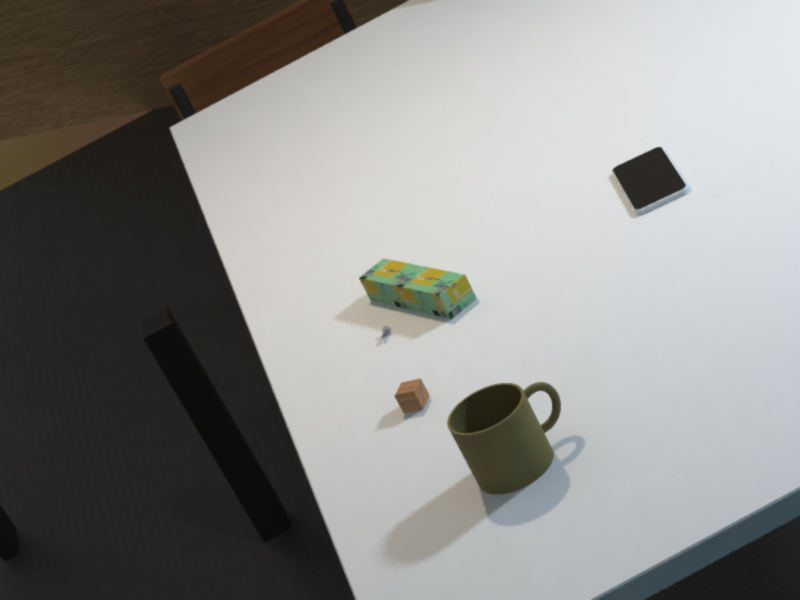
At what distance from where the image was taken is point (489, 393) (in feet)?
7.27

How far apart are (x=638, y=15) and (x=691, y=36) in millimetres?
184

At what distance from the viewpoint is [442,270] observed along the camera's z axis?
8.585 ft

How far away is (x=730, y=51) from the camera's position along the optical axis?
290.3 cm

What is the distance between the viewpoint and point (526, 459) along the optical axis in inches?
84.99

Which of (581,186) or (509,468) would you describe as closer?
(509,468)

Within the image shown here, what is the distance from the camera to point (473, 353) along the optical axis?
2.48 meters

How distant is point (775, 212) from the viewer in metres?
2.44

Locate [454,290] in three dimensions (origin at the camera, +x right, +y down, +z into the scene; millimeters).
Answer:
(70, -12, 2573)

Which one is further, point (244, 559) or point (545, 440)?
point (244, 559)

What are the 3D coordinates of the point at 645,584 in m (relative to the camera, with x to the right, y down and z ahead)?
(0.238, 0.276, 1.954)

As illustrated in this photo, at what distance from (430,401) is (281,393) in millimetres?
271

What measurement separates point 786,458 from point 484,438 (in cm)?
32.5

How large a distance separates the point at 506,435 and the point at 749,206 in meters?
0.53

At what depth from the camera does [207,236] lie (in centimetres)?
571.1

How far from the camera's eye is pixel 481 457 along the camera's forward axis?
215.6 centimetres

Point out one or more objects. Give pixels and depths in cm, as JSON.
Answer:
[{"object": "box", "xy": [418, 288], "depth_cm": 260.3}, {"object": "mug", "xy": [504, 435], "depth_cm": 214.0}]

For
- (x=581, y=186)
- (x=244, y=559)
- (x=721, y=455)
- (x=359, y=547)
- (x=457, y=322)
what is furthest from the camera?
(x=244, y=559)
